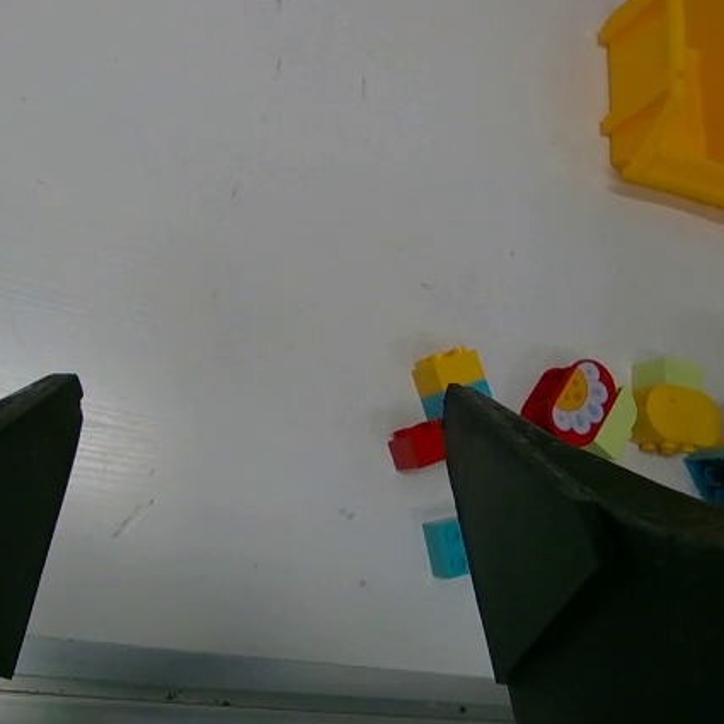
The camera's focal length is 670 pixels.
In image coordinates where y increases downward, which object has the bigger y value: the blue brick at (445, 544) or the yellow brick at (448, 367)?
the blue brick
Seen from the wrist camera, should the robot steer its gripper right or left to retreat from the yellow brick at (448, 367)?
left
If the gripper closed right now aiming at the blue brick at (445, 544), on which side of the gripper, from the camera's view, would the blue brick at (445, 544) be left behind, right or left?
right
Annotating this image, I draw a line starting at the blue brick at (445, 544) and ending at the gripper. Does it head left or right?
left
